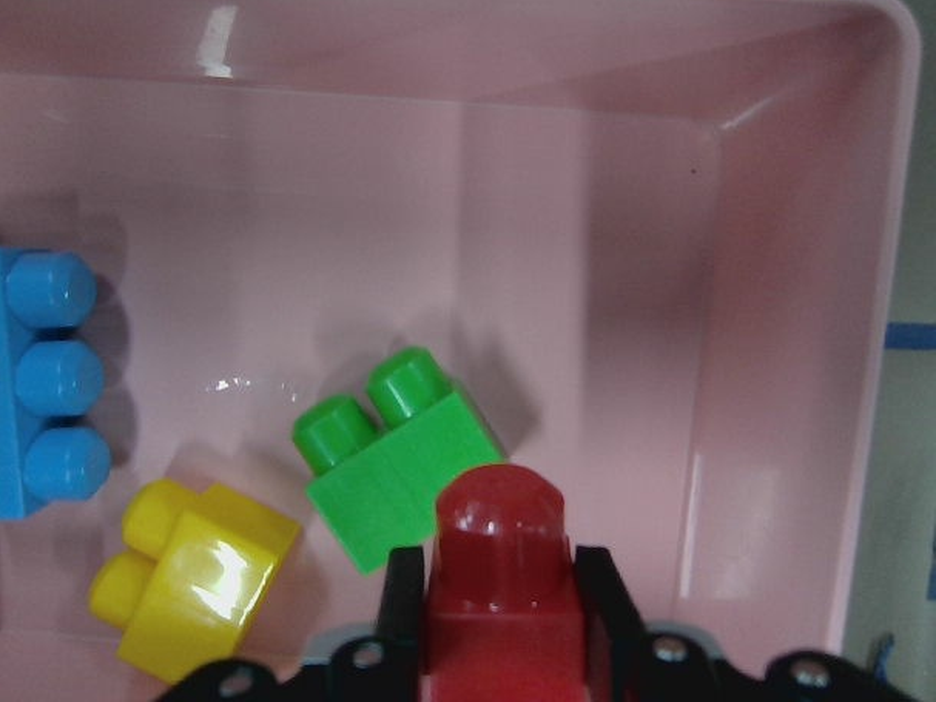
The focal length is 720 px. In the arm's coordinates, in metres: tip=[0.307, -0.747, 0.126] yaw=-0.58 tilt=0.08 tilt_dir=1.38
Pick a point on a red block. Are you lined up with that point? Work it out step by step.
Red block: pixel (501, 605)
Going straight down, the gripper lands at: (498, 590)
Error right in the image ≈ 0.000 m
Error up in the image ≈ 0.006 m (measured parallel to the ground, though from here the point appears below the landing spot)
Image right, in the arm's axes = (cos(yaw), sin(yaw)) = (cos(-0.58), sin(-0.58)) = (0.836, -0.548)
Image up, in the arm's axes = (-sin(yaw), cos(yaw)) = (0.548, 0.836)
Move = error right · image right + error up · image up = 0.000 · (0.836, -0.548) + 0.006 · (0.548, 0.836) = (0.003, 0.005) m
Goal = tip + move = (0.307, -0.747) + (0.003, 0.005) = (0.310, -0.742) m
Distance to move = √(0.003² + 0.005²) = 0.006 m
Lined up (within 0.02 m)? 0.006 < 0.02, so yes
